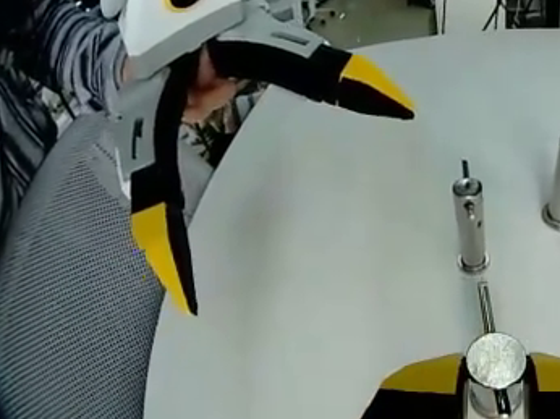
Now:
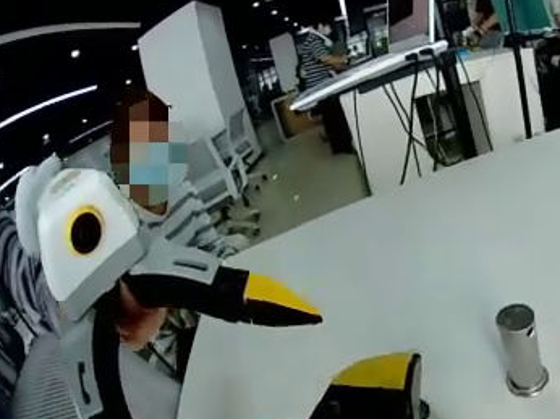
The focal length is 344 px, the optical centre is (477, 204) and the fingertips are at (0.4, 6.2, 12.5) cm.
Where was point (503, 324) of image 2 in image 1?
out of view
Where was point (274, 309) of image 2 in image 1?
[367, 94]
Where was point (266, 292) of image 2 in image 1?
[365, 74]
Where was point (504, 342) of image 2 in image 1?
[559, 163]
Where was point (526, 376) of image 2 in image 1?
out of view
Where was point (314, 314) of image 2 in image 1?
[407, 108]
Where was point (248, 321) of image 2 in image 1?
[333, 102]
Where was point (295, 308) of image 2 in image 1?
[390, 96]
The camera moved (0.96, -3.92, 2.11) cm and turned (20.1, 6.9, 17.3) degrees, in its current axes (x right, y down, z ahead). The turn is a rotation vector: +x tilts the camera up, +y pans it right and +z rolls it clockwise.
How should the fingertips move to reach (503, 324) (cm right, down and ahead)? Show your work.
Same point in image 1: out of view, so can't triangulate
Depth ≈ 16.1 cm
Right of the camera ≈ 1.3 cm
Down from the camera ≈ 5.9 cm
Offset = (right, down, depth) - fingertips = (1.3, 5.9, 16.1) - (0.4, 6.2, 12.5) = (0.9, -0.3, 3.6) cm
Between the fingers? no
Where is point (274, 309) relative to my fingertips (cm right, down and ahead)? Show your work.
Same point in image 1: (367, 94)
Lens distortion: too large to triangulate
Depth ≈ 15.5 cm
Right of the camera ≈ -10.9 cm
Down from the camera ≈ 5.6 cm
Offset = (right, down, depth) - fingertips = (-10.9, 5.6, 15.5) - (0.4, 6.2, 12.5) = (-11.3, -0.6, 3.0) cm
Between the fingers? no
